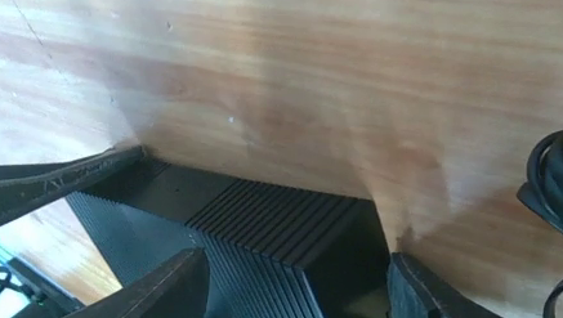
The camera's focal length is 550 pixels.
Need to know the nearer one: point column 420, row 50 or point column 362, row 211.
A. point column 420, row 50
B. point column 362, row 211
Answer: A.
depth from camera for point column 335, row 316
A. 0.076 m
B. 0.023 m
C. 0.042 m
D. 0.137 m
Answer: D.
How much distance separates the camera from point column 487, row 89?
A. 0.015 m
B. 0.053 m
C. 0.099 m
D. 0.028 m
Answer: C.
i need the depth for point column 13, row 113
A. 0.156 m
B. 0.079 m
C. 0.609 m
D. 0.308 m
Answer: D.
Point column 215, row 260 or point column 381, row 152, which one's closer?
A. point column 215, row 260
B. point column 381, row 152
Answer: B.
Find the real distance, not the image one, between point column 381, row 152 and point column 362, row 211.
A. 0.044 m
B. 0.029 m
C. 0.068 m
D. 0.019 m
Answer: D.
